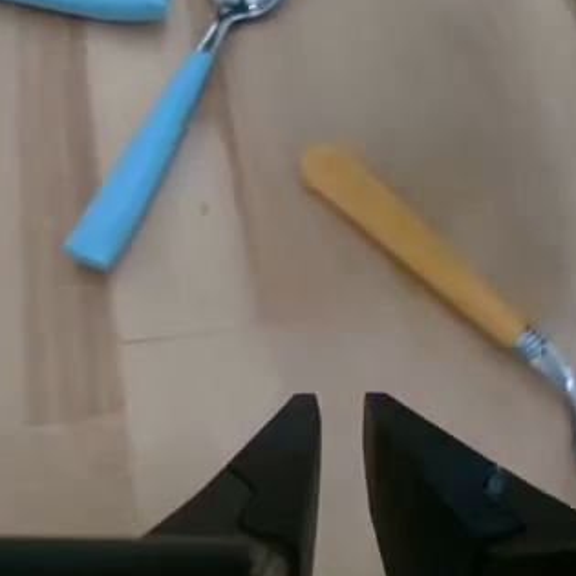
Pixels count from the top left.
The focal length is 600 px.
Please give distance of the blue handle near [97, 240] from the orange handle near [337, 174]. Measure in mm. ~82 millimeters
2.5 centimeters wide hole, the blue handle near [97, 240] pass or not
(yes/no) yes
